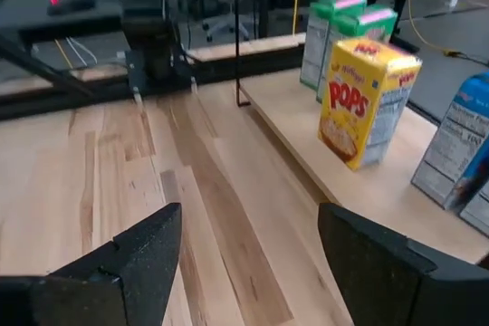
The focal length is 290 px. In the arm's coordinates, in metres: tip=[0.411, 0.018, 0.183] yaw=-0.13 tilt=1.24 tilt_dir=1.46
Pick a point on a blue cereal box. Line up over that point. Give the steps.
Blue cereal box: at (468, 149)
Going straight down, the gripper lands: below the image
Offset right in the image ≈ 0.190 m
Offset up in the image ≈ 0.126 m
Image right, in the arm's axes = (cos(yaw), sin(yaw)) = (cos(-0.13), sin(-0.13)) = (0.992, -0.130)
Image up, in the arm's axes = (-sin(yaw), cos(yaw)) = (0.130, 0.992)
Move = offset right × image right + offset up × image up = 0.190 × (0.992, -0.130) + 0.126 × (0.130, 0.992) = (0.205, 0.100) m
Goal = tip + move = (0.411, 0.018) + (0.205, 0.100) = (0.616, 0.118) m
Distance to move = √(0.205² + 0.100²) = 0.228 m
Already lined up (within 0.02 m)? 0.228 ≥ 0.02, so no
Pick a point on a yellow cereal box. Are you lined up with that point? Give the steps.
Yellow cereal box: at (371, 73)
Going straight down, the gripper lands: below the image
Offset right in the image ≈ 0.119 m
Offset up in the image ≈ 0.185 m
Image right, in the arm's axes = (cos(yaw), sin(yaw)) = (cos(-0.13), sin(-0.13)) = (0.992, -0.130)
Image up, in the arm's axes = (-sin(yaw), cos(yaw)) = (0.130, 0.992)
Move = offset right × image right + offset up × image up = 0.119 × (0.992, -0.130) + 0.185 × (0.130, 0.992) = (0.142, 0.168) m
Goal = tip + move = (0.411, 0.018) + (0.142, 0.168) = (0.553, 0.186) m
Distance to move = √(0.142² + 0.168²) = 0.220 m
Lined up (within 0.02 m)? 0.220 ≥ 0.02, so no
